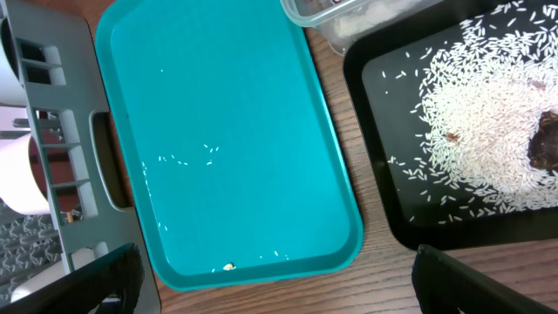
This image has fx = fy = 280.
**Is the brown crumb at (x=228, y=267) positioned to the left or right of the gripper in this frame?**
left

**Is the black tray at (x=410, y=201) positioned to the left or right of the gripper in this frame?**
right

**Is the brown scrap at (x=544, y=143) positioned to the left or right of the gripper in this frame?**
right

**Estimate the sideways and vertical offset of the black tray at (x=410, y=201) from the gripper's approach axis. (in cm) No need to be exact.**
right: 13; down: 8

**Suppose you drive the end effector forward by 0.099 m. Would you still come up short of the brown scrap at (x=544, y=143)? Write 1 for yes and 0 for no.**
1

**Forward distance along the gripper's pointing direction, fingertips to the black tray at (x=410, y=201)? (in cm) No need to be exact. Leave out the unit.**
15

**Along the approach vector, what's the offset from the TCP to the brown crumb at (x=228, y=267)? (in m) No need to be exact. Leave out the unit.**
0.19

